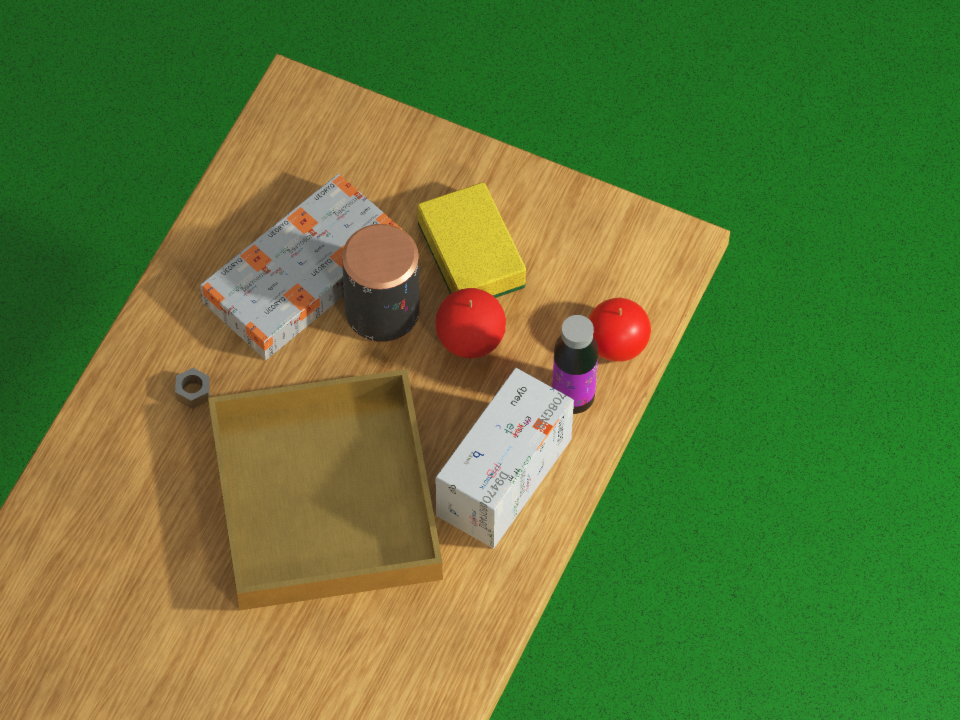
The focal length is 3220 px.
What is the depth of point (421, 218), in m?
3.230
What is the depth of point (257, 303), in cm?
316.9
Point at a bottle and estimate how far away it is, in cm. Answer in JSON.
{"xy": [576, 362], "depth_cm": 306.8}
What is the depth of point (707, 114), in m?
4.252
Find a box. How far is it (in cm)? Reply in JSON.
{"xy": [291, 268], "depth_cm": 319.0}
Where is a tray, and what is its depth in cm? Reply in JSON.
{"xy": [325, 489], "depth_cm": 310.5}
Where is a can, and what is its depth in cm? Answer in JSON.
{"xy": [381, 282], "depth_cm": 309.6}
